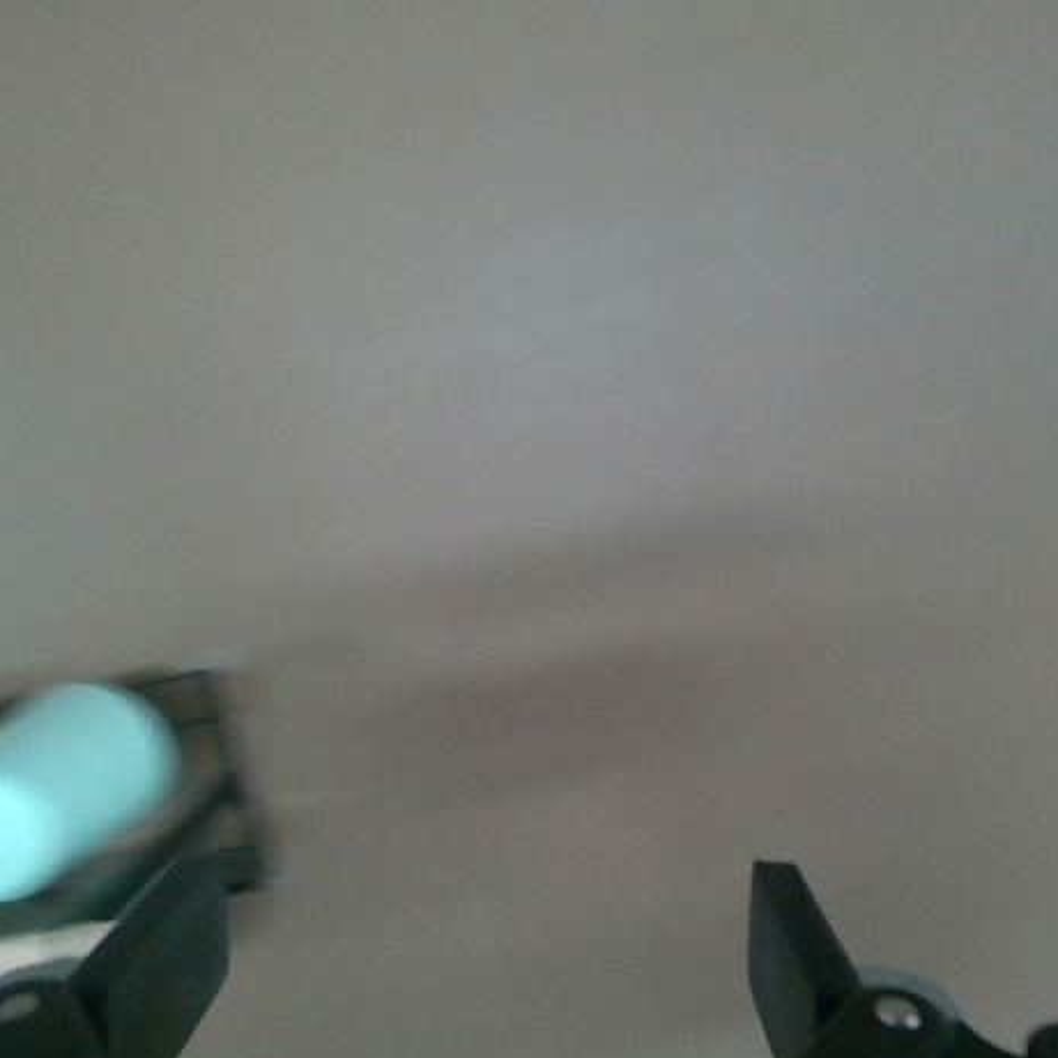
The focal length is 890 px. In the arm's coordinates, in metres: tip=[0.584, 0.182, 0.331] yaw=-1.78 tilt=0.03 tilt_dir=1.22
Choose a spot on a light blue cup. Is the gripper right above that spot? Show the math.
Light blue cup: pixel (81, 760)
Where the gripper would land: (545, 595)
Offset right in the picture ≈ -0.203 m
Offset up in the picture ≈ -0.054 m
Picture right, in the arm's axes = (cos(yaw), sin(yaw)) = (cos(-1.78), sin(-1.78)) = (-0.208, -0.978)
Picture up, in the arm's axes = (-sin(yaw), cos(yaw)) = (0.978, -0.208)
Move = offset right · picture right + offset up · picture up = -0.203 · (-0.208, -0.978) + (-0.054) · (0.978, -0.208) = (-0.011, 0.210) m
Goal = tip + move = (0.584, 0.182) + (-0.011, 0.210) = (0.573, 0.392) m
Length of the move = √((-0.011)² + 0.210²) = 0.210 m
Lined up (within 0.02 m)? 0.210 ≥ 0.02, so no
